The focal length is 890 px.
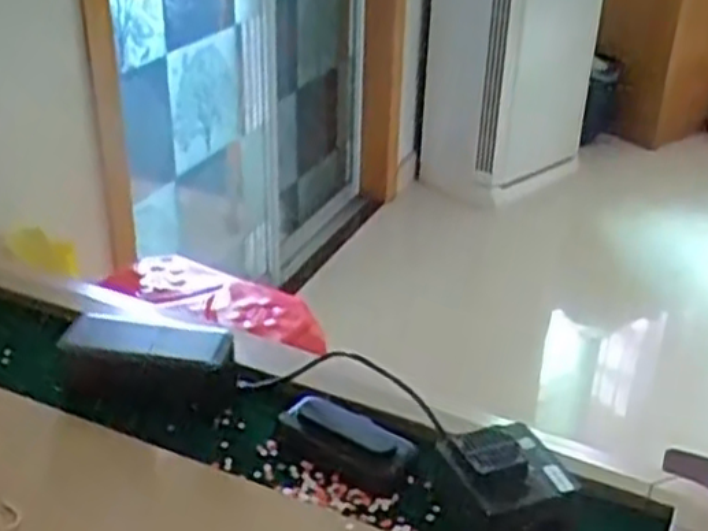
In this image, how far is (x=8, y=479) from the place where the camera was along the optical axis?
615 mm

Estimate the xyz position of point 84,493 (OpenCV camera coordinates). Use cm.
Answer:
(-17.7, 15.0, 59.2)

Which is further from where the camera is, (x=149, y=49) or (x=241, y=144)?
(x=241, y=144)

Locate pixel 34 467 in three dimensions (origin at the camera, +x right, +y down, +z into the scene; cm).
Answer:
(-21.9, 13.9, 62.0)

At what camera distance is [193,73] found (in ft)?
6.141

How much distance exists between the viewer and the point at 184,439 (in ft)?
2.262

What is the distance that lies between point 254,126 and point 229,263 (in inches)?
15.48

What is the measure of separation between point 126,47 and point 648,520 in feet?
4.494

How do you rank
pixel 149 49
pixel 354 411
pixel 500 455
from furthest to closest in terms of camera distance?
pixel 149 49 > pixel 354 411 > pixel 500 455

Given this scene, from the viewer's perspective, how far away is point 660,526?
60.0 cm

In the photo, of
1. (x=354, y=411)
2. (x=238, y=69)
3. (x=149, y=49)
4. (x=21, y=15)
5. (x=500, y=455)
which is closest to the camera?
(x=500, y=455)

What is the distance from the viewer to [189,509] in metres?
0.571

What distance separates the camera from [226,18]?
2089 mm

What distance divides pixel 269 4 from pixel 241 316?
1.323m

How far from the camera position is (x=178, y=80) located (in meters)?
1.839

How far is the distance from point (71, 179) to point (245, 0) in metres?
0.800

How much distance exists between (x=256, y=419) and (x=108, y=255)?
0.973 meters

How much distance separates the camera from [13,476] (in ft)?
2.024

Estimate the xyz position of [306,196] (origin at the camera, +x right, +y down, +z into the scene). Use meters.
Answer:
(-0.146, -0.211, 2.734)

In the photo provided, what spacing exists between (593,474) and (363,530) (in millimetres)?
180

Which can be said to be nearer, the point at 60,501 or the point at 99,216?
the point at 60,501

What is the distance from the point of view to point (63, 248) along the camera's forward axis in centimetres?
126.3

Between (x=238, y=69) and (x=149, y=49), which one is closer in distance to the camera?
(x=149, y=49)
